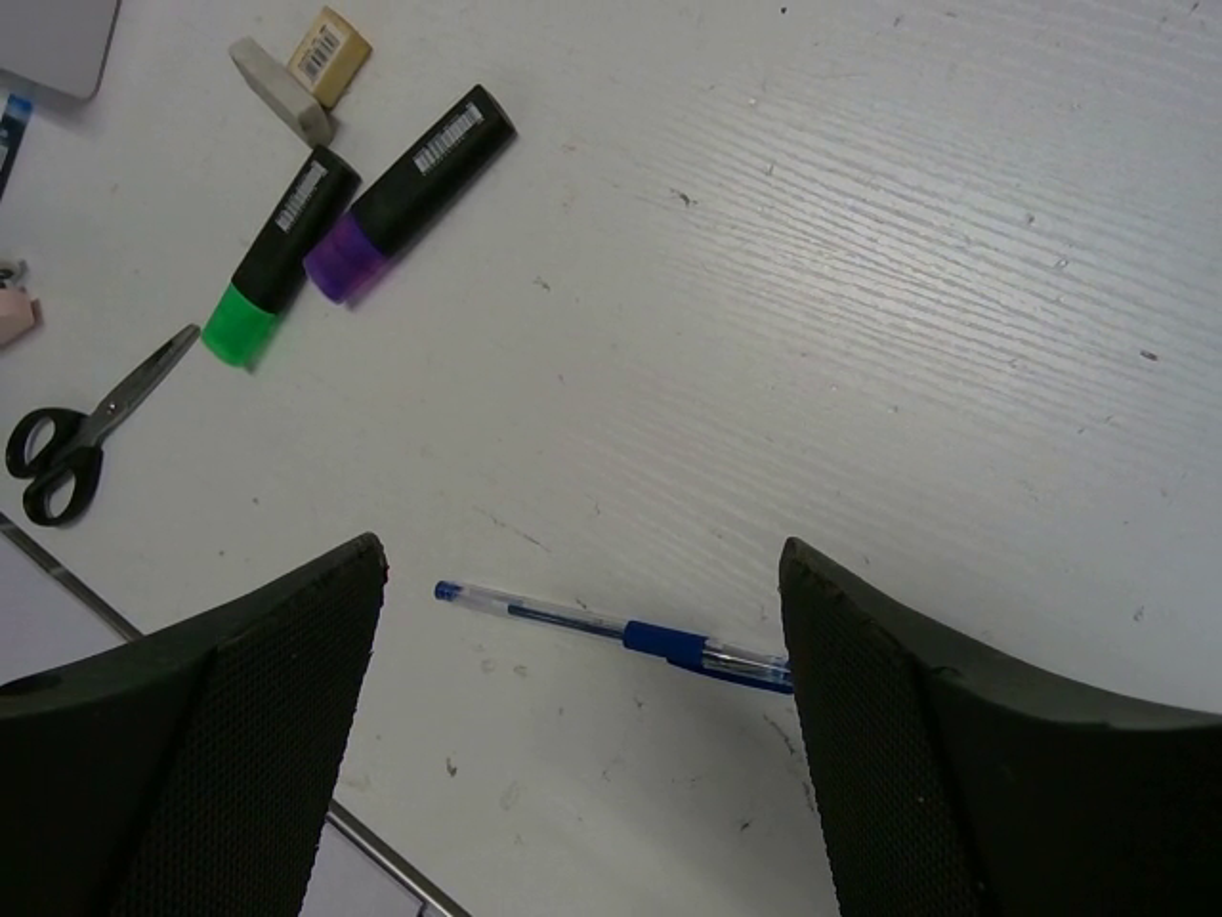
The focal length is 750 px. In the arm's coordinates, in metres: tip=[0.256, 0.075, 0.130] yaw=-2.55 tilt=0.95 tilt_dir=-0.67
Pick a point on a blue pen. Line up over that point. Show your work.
Blue pen: pixel (697, 654)
Where the gripper would land: (732, 518)
Error right in the image ≈ -0.011 m
Error up in the image ≈ -0.047 m
Image right, in the arm's axes = (cos(yaw), sin(yaw)) = (cos(-2.55), sin(-2.55)) = (-0.830, -0.558)
Image up, in the arm's axes = (-sin(yaw), cos(yaw)) = (0.558, -0.830)
Move = error right · image right + error up · image up = -0.011 · (-0.830, -0.558) + (-0.047) · (0.558, -0.830) = (-0.017, 0.045) m
New position = tip + move = (0.256, 0.075) + (-0.017, 0.045) = (0.239, 0.120) m
Length of the move = √((-0.017)² + 0.045²) = 0.048 m
Lined up before moving (within 0.02 m)? 0.048 ≥ 0.02, so no
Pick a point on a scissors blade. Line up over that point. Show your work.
Scissors blade: pixel (134, 390)
Where the gripper would land: (732, 518)
Error right in the image ≈ -0.313 m
Error up in the image ≈ 0.056 m
Image right, in the arm's axes = (cos(yaw), sin(yaw)) = (cos(-2.55), sin(-2.55)) = (-0.830, -0.558)
Image up, in the arm's axes = (-sin(yaw), cos(yaw)) = (0.558, -0.830)
Move = error right · image right + error up · image up = -0.313 · (-0.830, -0.558) + 0.056 · (0.558, -0.830) = (0.291, 0.128) m
New position = tip + move = (0.256, 0.075) + (0.291, 0.128) = (0.547, 0.203) m
Length of the move = √(0.291² + 0.128²) = 0.318 m
Lined up before moving (within 0.02 m)? 0.318 ≥ 0.02, so no
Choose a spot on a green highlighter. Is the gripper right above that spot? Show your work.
Green highlighter: pixel (264, 285)
Where the gripper would land: (732, 518)
Error right in the image ≈ -0.207 m
Error up in the image ≈ 0.098 m
Image right, in the arm's axes = (cos(yaw), sin(yaw)) = (cos(-2.55), sin(-2.55)) = (-0.830, -0.558)
Image up, in the arm's axes = (-sin(yaw), cos(yaw)) = (0.558, -0.830)
Move = error right · image right + error up · image up = -0.207 · (-0.830, -0.558) + 0.098 · (0.558, -0.830) = (0.226, 0.034) m
New position = tip + move = (0.256, 0.075) + (0.226, 0.034) = (0.482, 0.109) m
Length of the move = √(0.226² + 0.034²) = 0.229 m
Lined up (within 0.02 m)? 0.229 ≥ 0.02, so no
